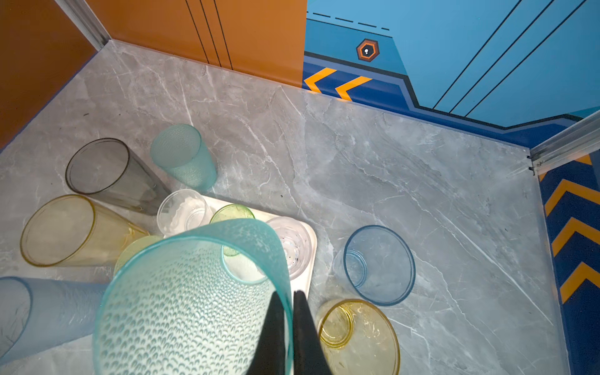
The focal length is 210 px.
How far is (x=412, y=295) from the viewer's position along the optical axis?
359mm

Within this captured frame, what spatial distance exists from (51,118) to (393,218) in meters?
0.792

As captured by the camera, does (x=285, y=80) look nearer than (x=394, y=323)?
No

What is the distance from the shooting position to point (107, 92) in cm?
52.5

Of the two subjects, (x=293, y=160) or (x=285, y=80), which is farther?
(x=285, y=80)

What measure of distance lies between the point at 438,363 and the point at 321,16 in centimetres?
59.2

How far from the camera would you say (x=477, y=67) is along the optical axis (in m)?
0.400

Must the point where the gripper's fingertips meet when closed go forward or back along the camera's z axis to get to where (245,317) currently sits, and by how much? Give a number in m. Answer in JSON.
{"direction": "forward", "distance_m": 0.053}

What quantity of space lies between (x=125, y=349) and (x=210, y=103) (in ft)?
1.658

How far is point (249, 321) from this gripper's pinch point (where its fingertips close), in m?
0.071

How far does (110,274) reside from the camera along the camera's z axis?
0.365 meters

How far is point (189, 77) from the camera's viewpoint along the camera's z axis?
0.549 metres

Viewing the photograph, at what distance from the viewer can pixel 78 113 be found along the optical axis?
1.637ft

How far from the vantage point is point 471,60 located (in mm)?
393

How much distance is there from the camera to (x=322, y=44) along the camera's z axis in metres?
0.455

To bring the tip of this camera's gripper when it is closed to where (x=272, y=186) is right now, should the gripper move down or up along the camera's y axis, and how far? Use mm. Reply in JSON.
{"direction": "up", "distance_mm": 41}

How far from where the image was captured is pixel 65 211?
0.883ft

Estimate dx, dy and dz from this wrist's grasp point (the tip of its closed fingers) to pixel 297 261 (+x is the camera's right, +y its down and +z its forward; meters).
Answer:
(0.008, 0.082, 0.278)

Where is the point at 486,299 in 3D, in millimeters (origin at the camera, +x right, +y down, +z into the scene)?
(328, 188, 357)

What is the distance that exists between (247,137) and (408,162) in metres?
0.358

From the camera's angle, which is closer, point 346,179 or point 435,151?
point 346,179

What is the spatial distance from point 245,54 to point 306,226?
430 mm

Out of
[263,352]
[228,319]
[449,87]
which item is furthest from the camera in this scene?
[449,87]

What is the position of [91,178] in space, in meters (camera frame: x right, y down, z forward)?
(-0.298, -0.003, 0.312)

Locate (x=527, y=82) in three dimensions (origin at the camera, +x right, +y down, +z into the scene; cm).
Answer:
(44.1, -17.2, 39.5)

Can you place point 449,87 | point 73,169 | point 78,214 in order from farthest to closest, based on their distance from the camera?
1. point 449,87
2. point 73,169
3. point 78,214

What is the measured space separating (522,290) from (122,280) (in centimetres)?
56.1
